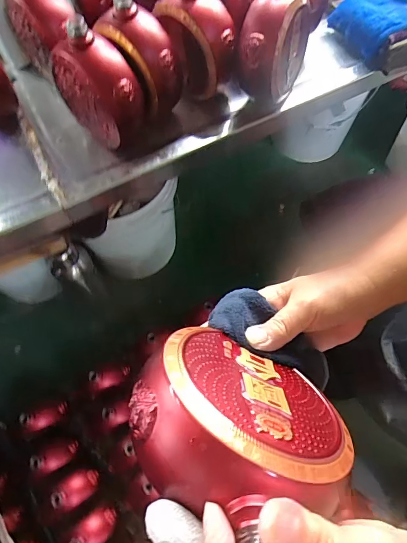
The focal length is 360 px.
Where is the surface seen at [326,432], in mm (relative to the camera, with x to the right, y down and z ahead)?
(73, 96, 217)

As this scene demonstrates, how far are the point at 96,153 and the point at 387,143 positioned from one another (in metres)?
1.18

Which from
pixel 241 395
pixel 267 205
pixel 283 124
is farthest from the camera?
pixel 267 205

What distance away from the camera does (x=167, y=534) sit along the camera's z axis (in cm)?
17.0

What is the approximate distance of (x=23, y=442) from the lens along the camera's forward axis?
887mm

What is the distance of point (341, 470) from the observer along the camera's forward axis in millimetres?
194

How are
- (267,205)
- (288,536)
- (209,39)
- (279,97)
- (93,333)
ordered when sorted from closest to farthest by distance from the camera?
(288,536), (209,39), (279,97), (93,333), (267,205)

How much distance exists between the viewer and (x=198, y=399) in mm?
191

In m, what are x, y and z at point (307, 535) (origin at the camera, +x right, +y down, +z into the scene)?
(0.044, 0.110, 0.152)

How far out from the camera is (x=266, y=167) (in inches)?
52.43

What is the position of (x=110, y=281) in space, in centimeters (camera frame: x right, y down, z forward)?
(-29.5, 3.1, 115.2)

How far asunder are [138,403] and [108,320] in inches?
41.52

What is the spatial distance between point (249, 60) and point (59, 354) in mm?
1066

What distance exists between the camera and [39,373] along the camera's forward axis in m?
1.21

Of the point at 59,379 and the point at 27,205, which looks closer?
the point at 27,205

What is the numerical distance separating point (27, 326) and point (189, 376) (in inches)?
43.95

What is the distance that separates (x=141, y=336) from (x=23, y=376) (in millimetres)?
400

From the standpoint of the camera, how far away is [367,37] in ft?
1.85

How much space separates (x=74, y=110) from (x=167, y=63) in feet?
0.50

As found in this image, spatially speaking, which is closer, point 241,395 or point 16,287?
point 241,395

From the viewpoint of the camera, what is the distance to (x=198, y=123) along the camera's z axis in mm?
552

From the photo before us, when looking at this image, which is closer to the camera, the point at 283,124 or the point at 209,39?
the point at 209,39

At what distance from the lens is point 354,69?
58.9 centimetres
